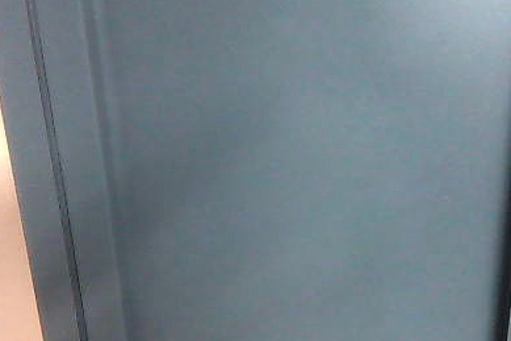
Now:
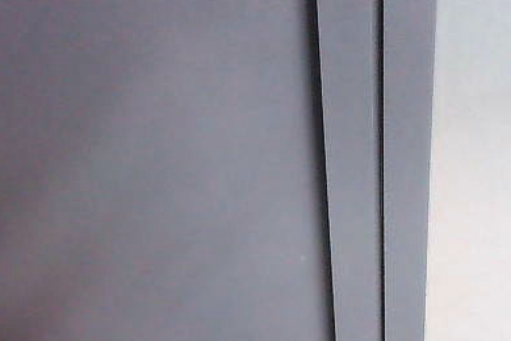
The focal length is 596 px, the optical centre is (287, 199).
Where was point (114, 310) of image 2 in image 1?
out of view
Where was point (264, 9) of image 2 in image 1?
out of view
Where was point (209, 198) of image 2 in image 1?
out of view
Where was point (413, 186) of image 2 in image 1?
out of view
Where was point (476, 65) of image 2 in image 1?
out of view
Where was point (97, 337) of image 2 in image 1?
out of view
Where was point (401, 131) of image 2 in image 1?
out of view
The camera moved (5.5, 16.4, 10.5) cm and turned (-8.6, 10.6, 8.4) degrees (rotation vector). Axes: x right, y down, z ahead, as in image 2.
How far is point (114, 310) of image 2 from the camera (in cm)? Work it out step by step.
In image 1: out of view, so can't triangulate
Depth by eye ≈ 35.3 cm
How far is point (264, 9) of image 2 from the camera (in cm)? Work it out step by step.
In image 1: out of view, so can't triangulate
Depth by eye ≈ 27.8 cm
